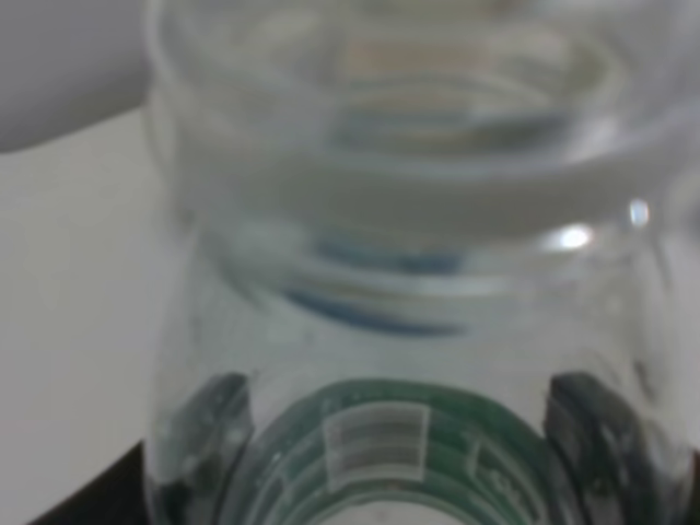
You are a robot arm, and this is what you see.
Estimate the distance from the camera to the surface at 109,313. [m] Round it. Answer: 0.30 meters
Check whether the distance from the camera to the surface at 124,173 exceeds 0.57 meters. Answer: No
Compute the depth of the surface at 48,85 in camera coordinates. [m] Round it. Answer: 0.41 meters
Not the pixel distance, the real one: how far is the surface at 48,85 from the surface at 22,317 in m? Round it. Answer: 0.18 meters
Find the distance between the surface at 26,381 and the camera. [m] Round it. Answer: 0.27 meters
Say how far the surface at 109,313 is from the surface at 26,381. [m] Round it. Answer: 0.05 meters
